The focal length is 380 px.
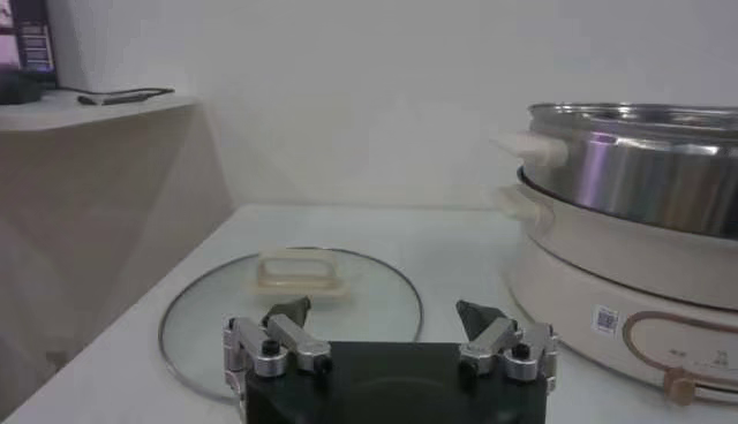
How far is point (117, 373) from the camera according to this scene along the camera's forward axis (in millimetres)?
327

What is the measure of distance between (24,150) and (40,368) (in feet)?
1.927

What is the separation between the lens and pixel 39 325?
91.2 cm

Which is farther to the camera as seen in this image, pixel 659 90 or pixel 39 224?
pixel 39 224

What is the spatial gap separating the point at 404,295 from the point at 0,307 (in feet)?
3.387

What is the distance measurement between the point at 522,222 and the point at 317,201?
465 millimetres

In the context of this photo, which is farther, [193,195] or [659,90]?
[193,195]

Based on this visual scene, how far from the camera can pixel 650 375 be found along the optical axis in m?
0.309

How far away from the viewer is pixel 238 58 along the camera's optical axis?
2.182ft

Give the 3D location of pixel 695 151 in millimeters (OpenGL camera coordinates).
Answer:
(222, 42, -256)

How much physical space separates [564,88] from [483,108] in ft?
0.457

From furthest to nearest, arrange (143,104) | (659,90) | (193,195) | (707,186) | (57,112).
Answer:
(193,195)
(659,90)
(143,104)
(57,112)
(707,186)

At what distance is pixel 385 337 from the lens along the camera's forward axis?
1.259 ft

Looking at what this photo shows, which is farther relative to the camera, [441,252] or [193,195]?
[193,195]

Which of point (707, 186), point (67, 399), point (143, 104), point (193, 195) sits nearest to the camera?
point (707, 186)

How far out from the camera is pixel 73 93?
1.946ft

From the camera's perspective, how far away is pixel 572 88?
2.134 ft

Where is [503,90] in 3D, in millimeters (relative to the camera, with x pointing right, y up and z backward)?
(231, 215, -660)

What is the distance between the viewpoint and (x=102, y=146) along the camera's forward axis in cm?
73.6

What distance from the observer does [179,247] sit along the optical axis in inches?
31.92

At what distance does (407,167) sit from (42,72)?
26.20 inches

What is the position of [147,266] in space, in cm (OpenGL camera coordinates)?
(-49.5, -11.7, -83.3)

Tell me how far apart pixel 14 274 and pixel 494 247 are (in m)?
1.046
